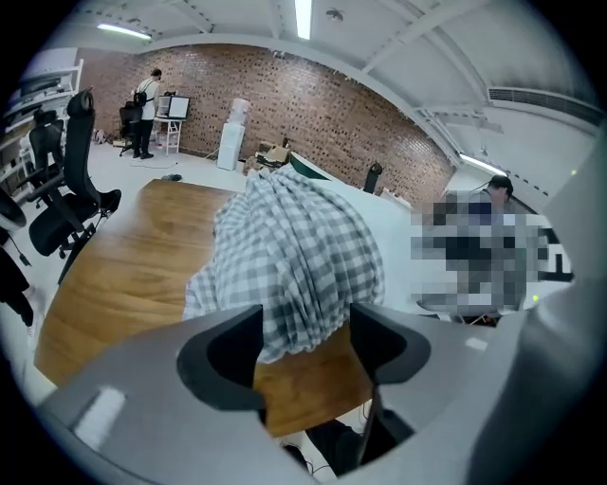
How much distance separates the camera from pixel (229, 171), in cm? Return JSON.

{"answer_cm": 233.9}

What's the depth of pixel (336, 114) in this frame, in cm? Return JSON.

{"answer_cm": 227.0}

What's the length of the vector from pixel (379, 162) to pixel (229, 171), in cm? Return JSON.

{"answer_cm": 322.9}

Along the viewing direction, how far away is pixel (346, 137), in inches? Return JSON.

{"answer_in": 101.0}

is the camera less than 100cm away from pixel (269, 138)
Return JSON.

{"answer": false}

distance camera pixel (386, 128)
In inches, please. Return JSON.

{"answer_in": 96.2}

